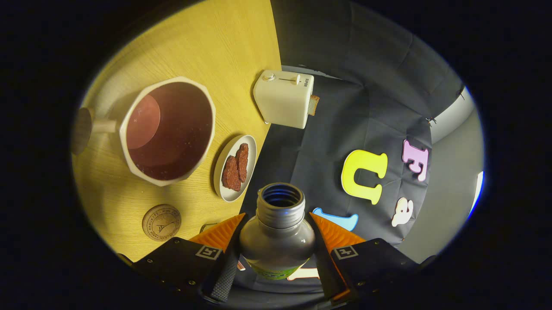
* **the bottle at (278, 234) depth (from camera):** 88 millimeters
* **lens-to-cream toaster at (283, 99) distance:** 365 millimeters
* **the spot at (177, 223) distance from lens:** 198 millimeters
